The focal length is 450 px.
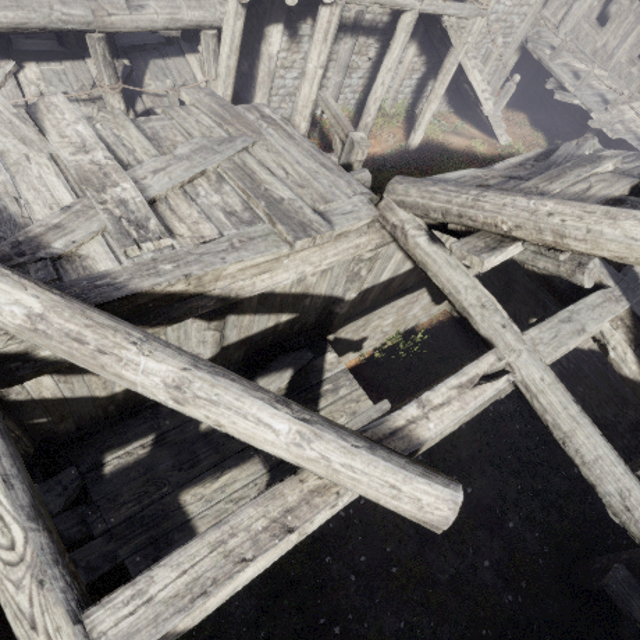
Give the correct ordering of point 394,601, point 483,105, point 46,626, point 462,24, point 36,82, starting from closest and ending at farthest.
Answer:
point 46,626 → point 394,601 → point 36,82 → point 462,24 → point 483,105

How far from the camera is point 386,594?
8.11m

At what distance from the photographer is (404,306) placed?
995 cm

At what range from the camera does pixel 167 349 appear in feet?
11.2

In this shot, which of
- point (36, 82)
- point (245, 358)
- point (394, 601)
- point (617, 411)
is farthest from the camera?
point (36, 82)

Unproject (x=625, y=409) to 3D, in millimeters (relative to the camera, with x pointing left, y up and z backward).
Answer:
(-6446, -1894, -8984)

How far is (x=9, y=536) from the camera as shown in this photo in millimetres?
2790

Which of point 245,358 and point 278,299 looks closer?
point 278,299

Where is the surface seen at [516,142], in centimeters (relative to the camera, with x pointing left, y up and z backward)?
(-813, 726, -1837)

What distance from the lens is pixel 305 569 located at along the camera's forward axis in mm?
8079

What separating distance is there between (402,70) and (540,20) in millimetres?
6149

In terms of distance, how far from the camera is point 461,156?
15.0m

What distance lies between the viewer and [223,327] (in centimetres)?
569

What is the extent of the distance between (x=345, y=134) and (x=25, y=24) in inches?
248

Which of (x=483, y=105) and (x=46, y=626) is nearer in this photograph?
(x=46, y=626)

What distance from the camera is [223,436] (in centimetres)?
645

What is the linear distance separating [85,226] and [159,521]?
3.76m

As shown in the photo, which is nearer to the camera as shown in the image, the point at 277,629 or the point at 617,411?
the point at 277,629

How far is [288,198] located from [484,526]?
320 inches

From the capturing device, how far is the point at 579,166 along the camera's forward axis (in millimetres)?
5833

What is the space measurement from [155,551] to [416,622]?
5.34m

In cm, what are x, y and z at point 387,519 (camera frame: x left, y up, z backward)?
(-140, -411, -888)

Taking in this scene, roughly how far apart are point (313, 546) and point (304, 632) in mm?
1379
